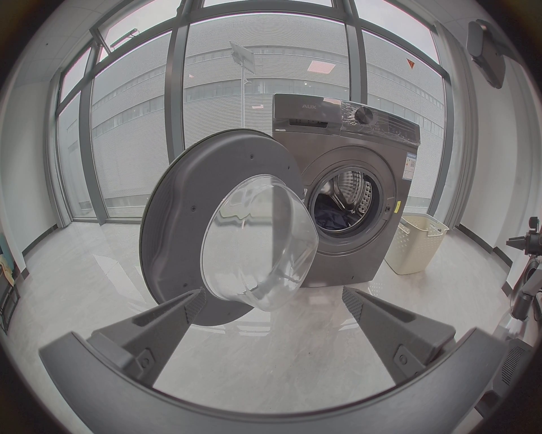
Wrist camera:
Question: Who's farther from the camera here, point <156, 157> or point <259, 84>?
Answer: Point <156, 157>.

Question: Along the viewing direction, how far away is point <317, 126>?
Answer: 40.2 cm.

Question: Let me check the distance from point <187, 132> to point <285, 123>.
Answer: 107.5 cm.

